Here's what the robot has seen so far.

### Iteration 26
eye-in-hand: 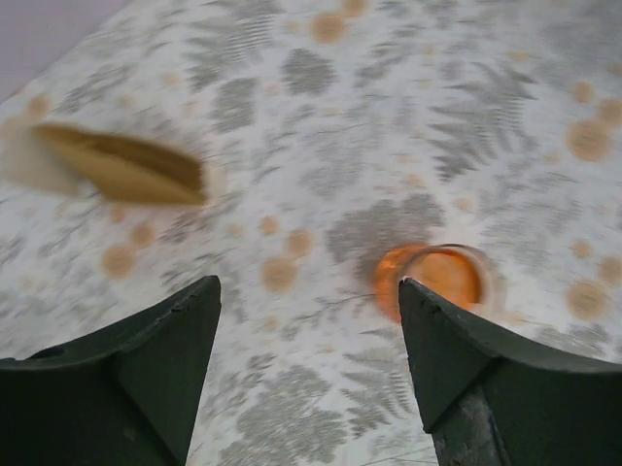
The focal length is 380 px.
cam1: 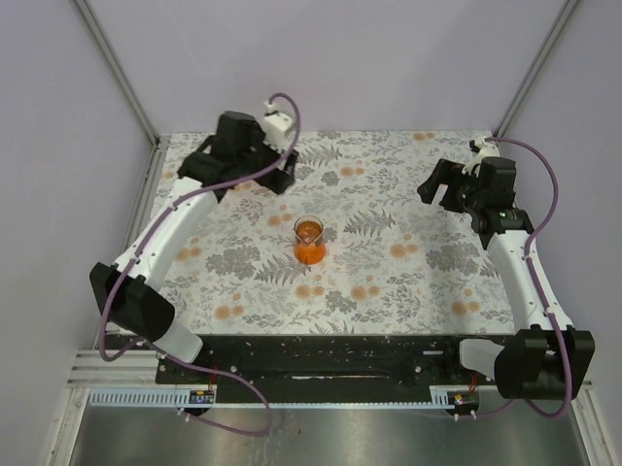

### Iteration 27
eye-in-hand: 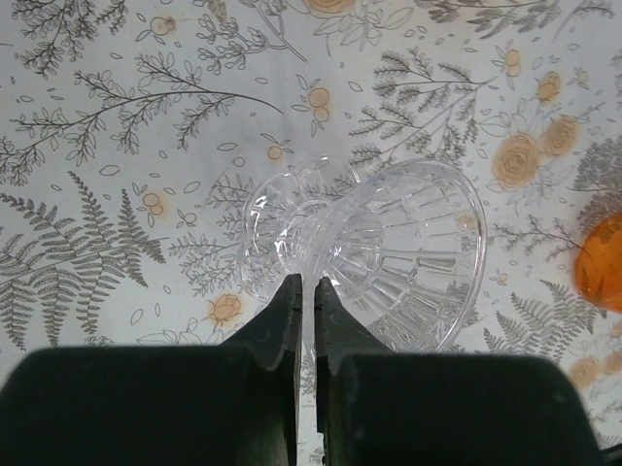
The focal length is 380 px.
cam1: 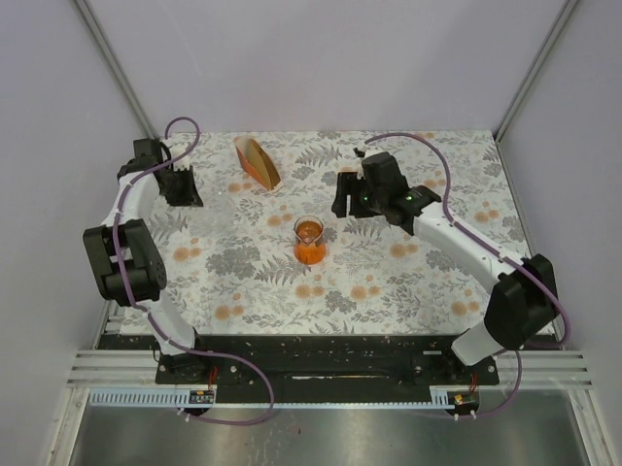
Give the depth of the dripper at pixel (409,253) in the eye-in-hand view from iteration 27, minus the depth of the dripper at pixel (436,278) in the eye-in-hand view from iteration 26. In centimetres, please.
-12.3 cm
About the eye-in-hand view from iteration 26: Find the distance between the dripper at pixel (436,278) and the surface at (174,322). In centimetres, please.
~34.5 cm
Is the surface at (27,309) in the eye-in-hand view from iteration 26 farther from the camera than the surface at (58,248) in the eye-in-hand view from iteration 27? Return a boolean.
True
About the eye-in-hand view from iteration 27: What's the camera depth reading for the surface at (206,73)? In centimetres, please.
~21.1 cm
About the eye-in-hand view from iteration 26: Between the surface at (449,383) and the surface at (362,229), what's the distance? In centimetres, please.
~32.3 cm
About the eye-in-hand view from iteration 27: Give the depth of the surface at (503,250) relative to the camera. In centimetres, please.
~29.9 cm
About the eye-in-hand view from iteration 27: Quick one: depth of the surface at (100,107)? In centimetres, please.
~20.2 cm
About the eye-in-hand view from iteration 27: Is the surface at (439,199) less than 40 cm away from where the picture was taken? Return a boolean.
True
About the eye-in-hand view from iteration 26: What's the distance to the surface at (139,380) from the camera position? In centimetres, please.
~8.2 cm
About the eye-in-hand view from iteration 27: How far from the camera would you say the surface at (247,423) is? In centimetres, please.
~4.2 cm
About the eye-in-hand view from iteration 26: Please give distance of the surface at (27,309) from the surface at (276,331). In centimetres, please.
~28.3 cm
